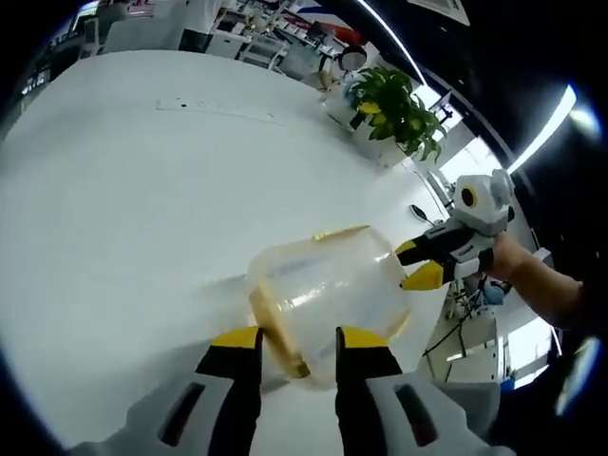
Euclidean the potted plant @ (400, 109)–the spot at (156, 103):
62cm
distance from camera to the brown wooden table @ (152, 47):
can't see any brown wooden table
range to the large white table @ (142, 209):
16cm
